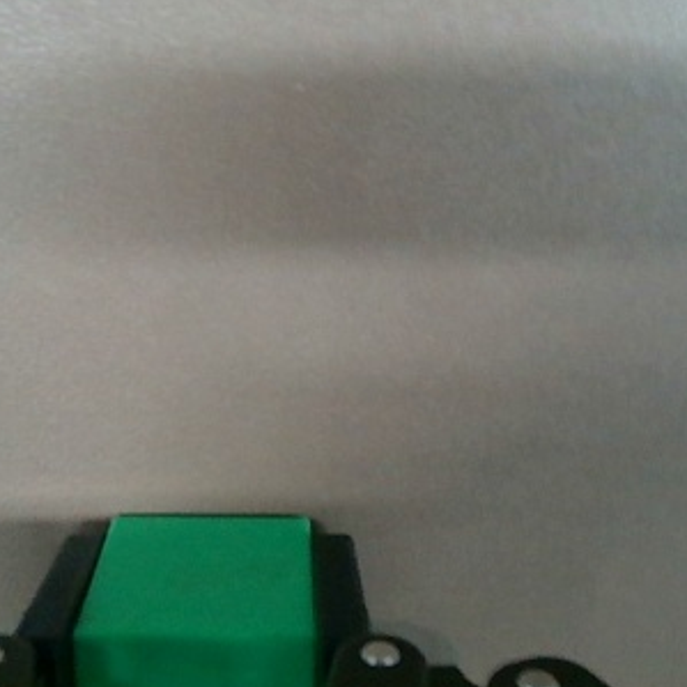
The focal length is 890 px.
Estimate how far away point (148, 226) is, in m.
0.144
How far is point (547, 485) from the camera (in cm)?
15.5
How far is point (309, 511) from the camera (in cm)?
15.6
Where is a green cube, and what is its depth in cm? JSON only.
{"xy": [194, 639], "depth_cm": 12.2}
